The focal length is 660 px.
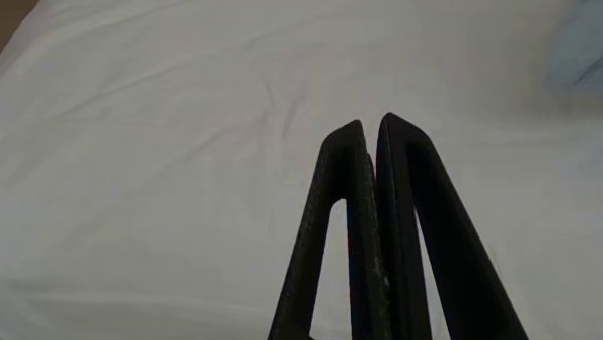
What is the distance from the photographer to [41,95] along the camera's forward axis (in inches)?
21.48

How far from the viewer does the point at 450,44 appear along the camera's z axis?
0.640 metres

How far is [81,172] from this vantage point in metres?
0.484

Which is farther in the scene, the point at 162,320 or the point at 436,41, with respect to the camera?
the point at 436,41

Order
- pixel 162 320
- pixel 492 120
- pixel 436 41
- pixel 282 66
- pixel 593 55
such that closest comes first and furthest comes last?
pixel 162 320 < pixel 593 55 < pixel 492 120 < pixel 282 66 < pixel 436 41

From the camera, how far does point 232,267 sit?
43.6 centimetres

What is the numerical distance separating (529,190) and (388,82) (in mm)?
163

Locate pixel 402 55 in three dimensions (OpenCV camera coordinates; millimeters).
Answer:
(95, -108, 619)

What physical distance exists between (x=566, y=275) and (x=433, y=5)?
361 mm

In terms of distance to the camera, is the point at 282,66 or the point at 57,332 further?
the point at 282,66

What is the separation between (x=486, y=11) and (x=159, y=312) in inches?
18.67

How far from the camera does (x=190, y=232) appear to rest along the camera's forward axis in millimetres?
451

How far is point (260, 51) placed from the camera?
610 mm

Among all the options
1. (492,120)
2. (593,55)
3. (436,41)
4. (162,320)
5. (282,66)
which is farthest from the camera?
(436,41)

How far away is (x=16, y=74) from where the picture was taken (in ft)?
1.861

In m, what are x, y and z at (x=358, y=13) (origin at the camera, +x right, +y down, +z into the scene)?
(0.058, -0.161, 0.674)

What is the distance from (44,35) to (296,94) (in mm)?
251

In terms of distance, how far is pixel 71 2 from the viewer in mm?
666

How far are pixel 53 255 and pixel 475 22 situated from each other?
1.534ft

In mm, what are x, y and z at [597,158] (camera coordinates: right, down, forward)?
(237, -9, 520)

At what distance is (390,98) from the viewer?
0.567 metres

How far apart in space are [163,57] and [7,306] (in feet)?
0.837

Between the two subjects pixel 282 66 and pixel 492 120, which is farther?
pixel 282 66
